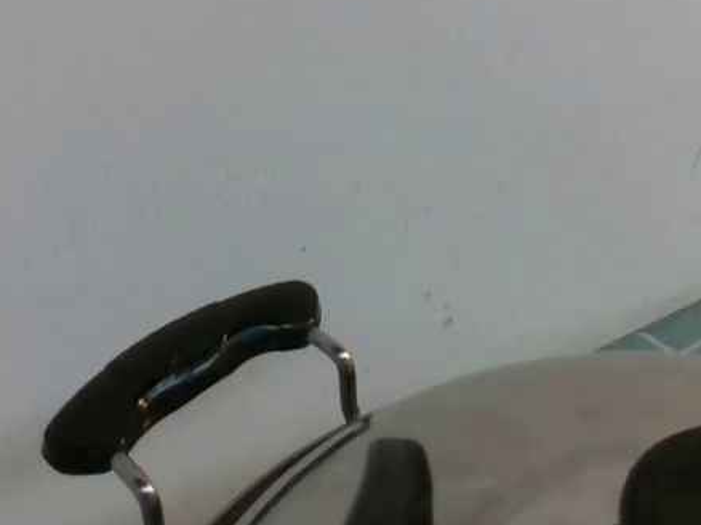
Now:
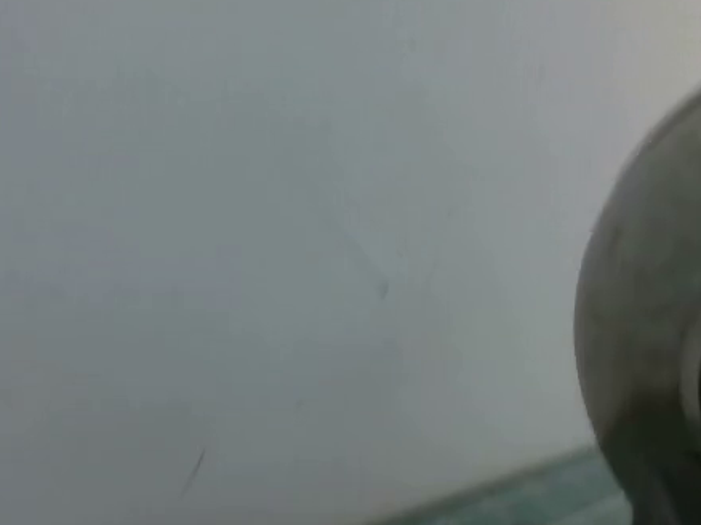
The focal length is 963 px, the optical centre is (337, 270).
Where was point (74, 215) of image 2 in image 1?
out of view
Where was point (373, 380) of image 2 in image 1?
out of view
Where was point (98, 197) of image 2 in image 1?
out of view
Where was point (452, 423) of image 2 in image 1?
out of view
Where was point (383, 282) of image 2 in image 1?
out of view
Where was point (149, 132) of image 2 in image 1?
out of view
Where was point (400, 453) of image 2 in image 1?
out of view
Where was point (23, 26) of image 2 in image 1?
out of view
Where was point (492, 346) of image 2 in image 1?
out of view
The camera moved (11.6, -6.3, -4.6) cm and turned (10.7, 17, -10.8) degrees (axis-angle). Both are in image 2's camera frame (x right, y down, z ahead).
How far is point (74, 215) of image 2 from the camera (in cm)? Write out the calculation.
Match in image 1: out of view, so can't triangulate
Estimated depth ≈ 45.3 cm
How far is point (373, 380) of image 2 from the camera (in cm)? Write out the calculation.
Match in image 1: out of view, so can't triangulate
Estimated depth ≈ 62.8 cm
